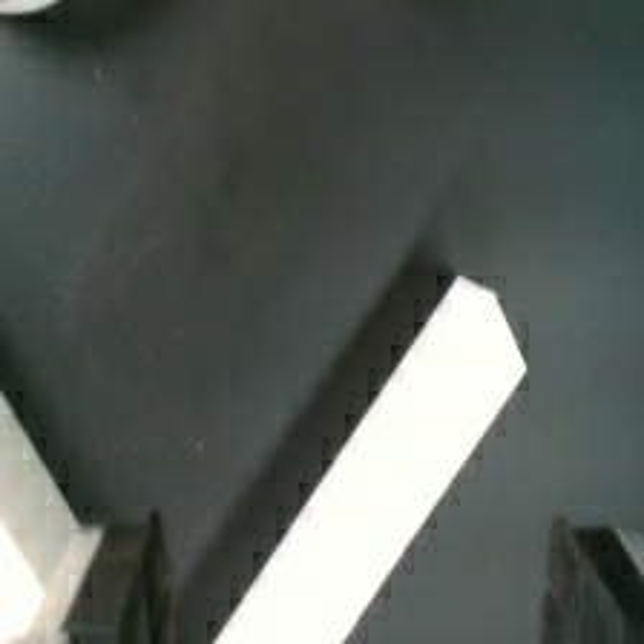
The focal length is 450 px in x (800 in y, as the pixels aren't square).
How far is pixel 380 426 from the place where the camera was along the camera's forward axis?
0.174 meters

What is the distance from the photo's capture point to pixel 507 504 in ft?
0.660

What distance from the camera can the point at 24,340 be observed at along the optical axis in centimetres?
17.2

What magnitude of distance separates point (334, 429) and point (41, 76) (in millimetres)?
133

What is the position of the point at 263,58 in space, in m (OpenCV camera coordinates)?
(-0.024, -0.055, 0.172)

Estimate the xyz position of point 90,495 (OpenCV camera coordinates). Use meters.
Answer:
(-0.093, 0.040, 0.180)

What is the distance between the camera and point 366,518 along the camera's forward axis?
0.161 metres

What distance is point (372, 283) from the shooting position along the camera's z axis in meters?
0.185

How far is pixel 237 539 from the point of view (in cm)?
18.8

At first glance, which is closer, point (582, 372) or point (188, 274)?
point (188, 274)

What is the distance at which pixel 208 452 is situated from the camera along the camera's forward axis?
183 millimetres

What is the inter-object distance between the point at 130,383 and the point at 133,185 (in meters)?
0.043

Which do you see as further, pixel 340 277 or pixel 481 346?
pixel 340 277

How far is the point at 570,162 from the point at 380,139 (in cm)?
8.1

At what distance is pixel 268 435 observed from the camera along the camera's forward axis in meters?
0.186

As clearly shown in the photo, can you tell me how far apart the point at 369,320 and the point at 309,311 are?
0.98 inches

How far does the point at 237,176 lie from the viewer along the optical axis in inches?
6.89

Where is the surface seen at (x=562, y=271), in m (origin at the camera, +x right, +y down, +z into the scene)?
(0.100, -0.011, 0.194)

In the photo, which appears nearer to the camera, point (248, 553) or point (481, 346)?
point (481, 346)

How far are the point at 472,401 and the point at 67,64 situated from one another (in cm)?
16.1

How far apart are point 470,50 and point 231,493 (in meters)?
0.139
